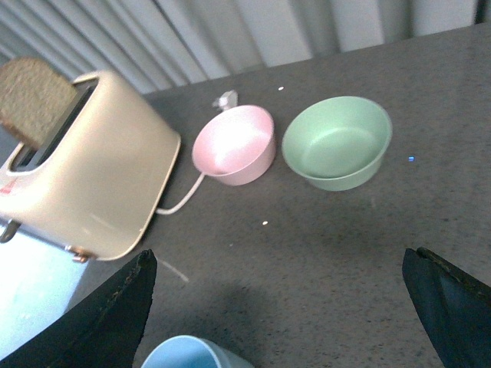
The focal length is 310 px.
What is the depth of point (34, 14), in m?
0.561
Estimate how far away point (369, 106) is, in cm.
34.4
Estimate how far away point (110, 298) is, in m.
0.073
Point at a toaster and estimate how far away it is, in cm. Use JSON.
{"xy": [84, 192], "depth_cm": 35.1}
